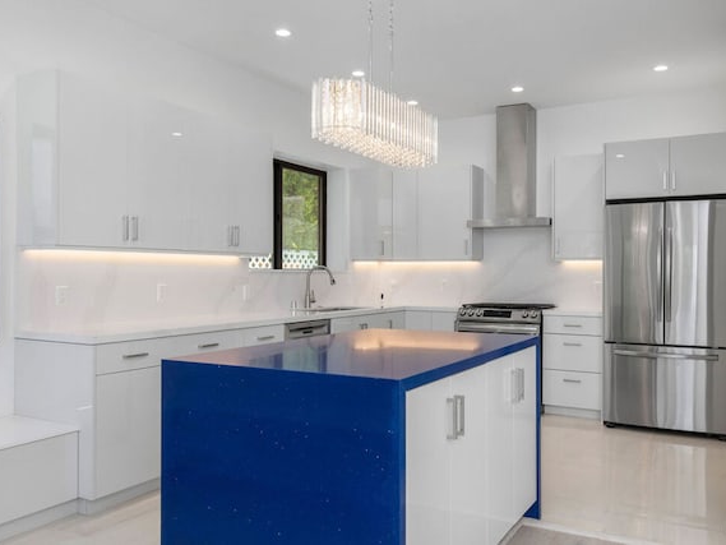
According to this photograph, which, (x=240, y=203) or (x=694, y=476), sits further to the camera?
(x=240, y=203)

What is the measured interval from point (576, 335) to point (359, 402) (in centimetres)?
382

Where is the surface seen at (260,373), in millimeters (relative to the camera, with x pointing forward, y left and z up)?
(2249, 348, -345)

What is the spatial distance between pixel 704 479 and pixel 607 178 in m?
2.43

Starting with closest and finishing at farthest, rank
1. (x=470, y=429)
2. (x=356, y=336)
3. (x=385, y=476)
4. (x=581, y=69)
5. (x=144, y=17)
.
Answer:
(x=385, y=476) → (x=470, y=429) → (x=356, y=336) → (x=144, y=17) → (x=581, y=69)

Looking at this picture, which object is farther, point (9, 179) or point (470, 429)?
point (9, 179)

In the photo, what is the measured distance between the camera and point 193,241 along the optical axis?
4.36m

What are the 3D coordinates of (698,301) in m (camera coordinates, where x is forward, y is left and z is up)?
(4.79, -2.49, -0.22)

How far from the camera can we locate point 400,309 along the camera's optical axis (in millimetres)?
6235

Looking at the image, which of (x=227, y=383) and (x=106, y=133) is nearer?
(x=227, y=383)

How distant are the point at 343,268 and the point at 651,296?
2.83 m

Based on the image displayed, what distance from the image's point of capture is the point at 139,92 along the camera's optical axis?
3.99 metres

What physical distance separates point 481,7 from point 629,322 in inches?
106

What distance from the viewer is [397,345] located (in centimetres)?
294

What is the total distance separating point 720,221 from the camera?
474 centimetres

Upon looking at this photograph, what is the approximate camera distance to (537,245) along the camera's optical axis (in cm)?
619

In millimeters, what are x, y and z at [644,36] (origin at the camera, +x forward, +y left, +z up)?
(4285, -1867, 1563)

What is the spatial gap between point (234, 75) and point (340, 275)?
2236 millimetres

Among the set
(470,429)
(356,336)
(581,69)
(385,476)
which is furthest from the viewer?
(581,69)

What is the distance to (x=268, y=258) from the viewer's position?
5631 millimetres

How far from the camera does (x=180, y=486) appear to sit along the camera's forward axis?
2434mm

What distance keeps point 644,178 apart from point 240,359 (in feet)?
12.9

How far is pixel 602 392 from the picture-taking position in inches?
207
